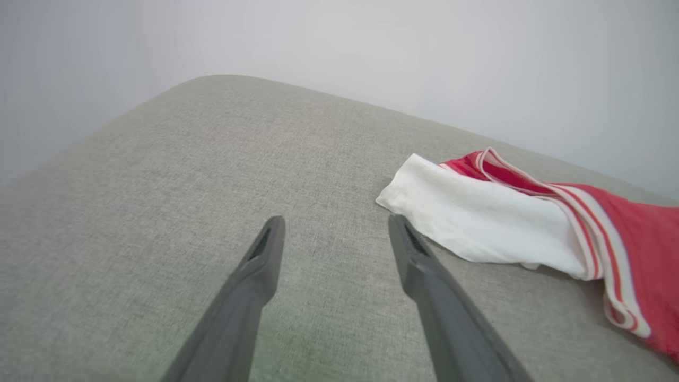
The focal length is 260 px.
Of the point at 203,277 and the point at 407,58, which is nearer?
the point at 203,277

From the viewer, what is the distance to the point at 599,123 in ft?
1.531

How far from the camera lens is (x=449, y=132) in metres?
0.340

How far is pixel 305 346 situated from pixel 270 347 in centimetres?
1.8

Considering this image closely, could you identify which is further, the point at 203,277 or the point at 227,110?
the point at 227,110

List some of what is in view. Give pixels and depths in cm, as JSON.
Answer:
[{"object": "pale wall", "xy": [371, 53], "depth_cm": 47.3}]

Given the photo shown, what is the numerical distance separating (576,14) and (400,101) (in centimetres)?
29.7

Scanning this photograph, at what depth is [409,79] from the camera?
48.7 cm

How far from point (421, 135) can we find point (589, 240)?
0.630ft

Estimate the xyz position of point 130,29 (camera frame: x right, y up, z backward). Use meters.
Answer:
(-0.435, 0.325, -0.523)

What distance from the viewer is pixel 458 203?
189 millimetres

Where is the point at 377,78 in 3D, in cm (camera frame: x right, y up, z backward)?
(7.5, 20.3, -49.8)

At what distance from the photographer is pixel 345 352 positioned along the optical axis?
13.7 cm

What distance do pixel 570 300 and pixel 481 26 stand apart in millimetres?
420

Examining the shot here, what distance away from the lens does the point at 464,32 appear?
424 millimetres

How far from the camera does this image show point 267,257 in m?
0.082

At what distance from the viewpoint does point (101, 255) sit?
154 mm

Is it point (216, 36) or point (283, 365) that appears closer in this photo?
point (283, 365)
